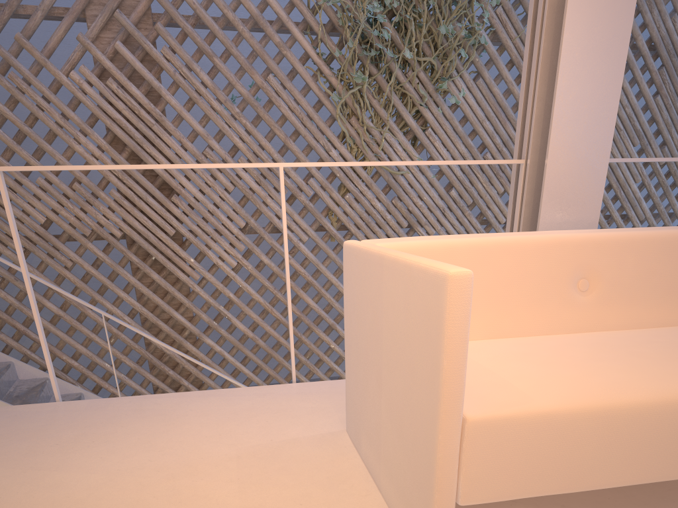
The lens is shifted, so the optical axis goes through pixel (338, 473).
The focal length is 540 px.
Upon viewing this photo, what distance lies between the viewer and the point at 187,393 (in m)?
1.32

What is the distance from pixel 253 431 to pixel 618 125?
9.54 ft

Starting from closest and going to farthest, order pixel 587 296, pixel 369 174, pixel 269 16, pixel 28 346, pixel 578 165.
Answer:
pixel 587 296
pixel 578 165
pixel 369 174
pixel 269 16
pixel 28 346

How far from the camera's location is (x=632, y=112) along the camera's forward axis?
280cm

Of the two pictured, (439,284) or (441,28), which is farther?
(441,28)

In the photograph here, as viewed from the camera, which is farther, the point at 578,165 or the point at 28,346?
the point at 28,346

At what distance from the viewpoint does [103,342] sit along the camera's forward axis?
2.51 meters

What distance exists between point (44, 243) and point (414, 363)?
2282 mm

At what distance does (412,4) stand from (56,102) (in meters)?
1.50

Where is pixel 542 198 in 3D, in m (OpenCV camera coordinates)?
(0.45, -0.61, 1.21)

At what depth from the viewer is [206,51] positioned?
2.17 meters

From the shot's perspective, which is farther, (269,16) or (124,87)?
(269,16)

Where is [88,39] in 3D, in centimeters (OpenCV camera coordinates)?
(-95, -164, 206)

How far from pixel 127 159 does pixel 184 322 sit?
70 cm

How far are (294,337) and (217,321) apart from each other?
1.60 meters

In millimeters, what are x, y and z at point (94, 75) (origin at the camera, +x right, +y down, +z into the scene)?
(-945, -1537, 2103)

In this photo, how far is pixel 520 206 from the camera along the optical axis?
1304 mm

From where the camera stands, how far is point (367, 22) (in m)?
2.33

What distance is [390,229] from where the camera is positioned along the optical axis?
8.80 feet

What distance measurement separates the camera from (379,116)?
8.12 ft

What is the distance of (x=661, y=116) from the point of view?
287 centimetres

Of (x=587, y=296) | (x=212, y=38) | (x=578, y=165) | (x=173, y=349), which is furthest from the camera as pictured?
(x=212, y=38)

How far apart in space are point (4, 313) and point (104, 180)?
0.71 metres
